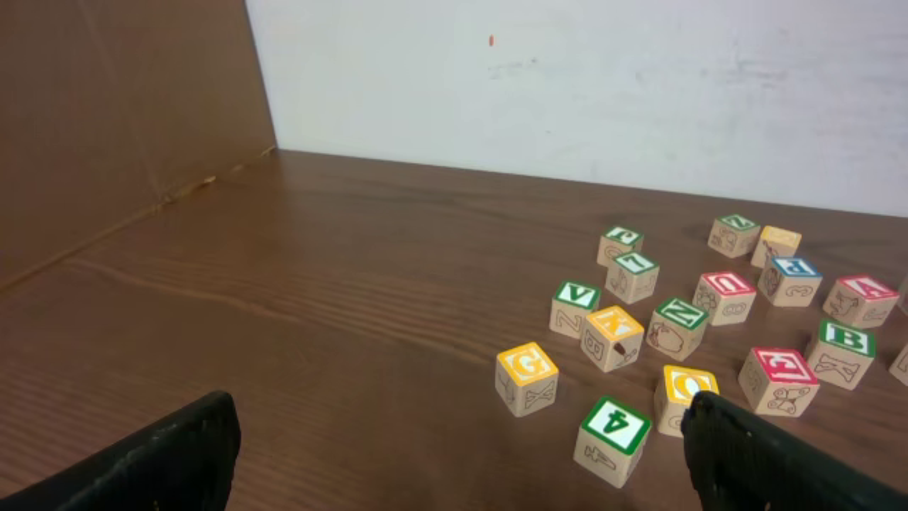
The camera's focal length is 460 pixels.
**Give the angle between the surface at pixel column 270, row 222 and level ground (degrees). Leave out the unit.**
0

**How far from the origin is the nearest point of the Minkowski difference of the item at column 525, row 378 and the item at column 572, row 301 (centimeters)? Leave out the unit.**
5.3

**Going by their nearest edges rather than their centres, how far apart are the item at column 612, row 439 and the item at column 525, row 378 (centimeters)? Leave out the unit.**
3.0

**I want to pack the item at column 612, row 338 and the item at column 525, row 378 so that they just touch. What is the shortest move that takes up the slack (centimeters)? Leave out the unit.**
4.5

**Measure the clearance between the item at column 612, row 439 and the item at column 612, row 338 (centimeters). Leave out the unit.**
5.3

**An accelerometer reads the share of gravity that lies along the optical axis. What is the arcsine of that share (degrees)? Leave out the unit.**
33

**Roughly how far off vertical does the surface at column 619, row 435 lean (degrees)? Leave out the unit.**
89

